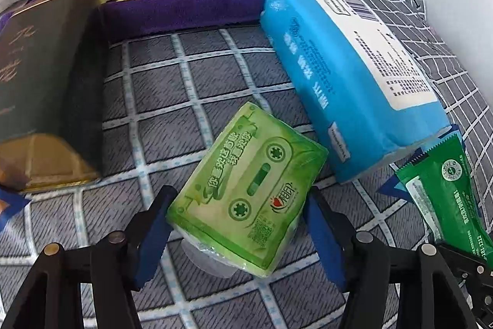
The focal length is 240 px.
**Question:** In this image, is the green tissue pack seen at (249, 195) narrower than 0.11 m? Return a boolean.
**Answer:** True

**Question:** The checked bedspread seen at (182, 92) is how far from the camera in m?
**Answer:** 0.156

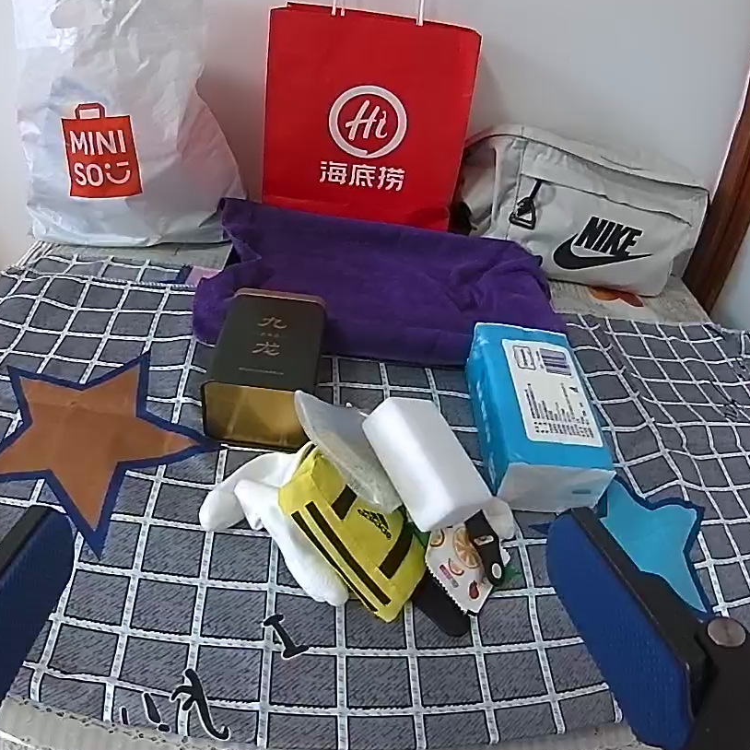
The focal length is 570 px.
**Question:** The orange star is how far from the camera in m?
**Answer:** 0.409

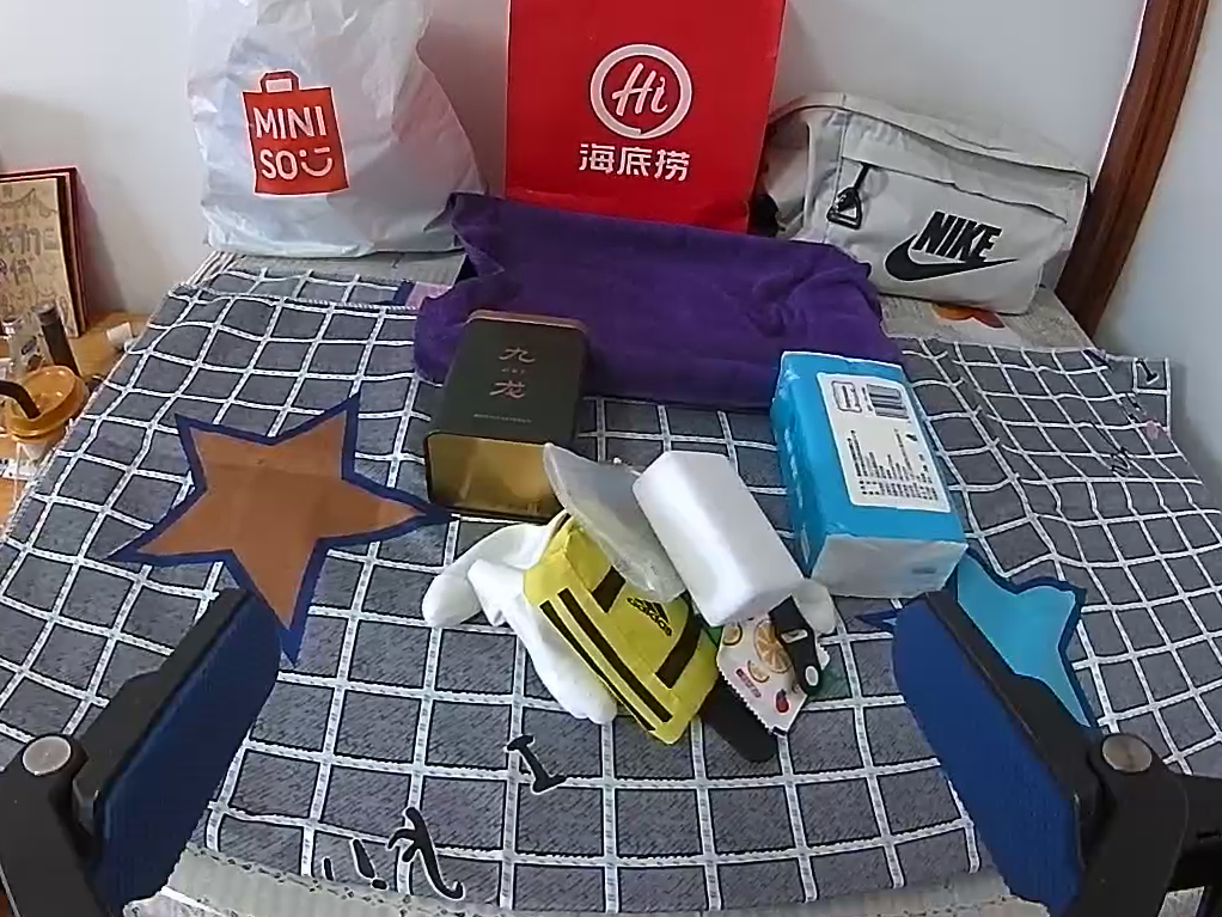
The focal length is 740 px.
**Question:** The white sock is how far from the camera in m?
**Answer:** 0.351

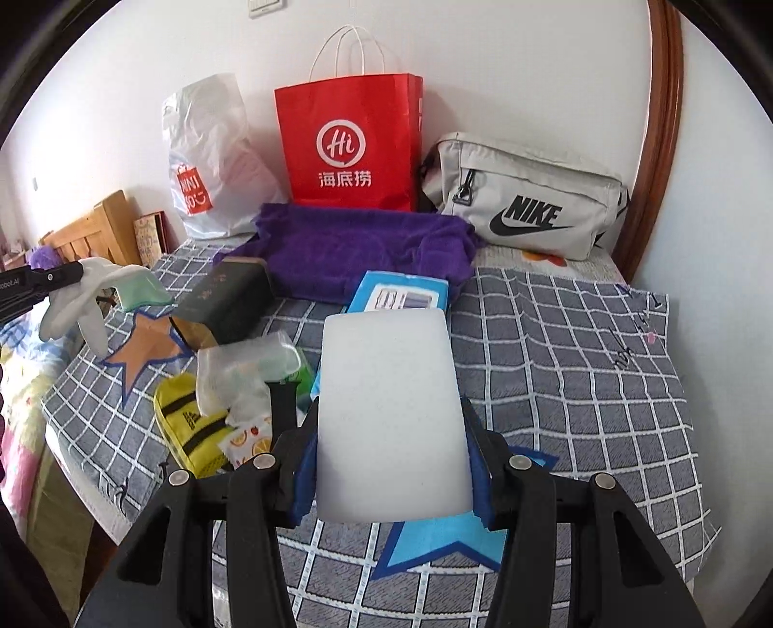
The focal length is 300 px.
**Question:** The grey Nike pouch is how far from the camera in m?
**Answer:** 0.405

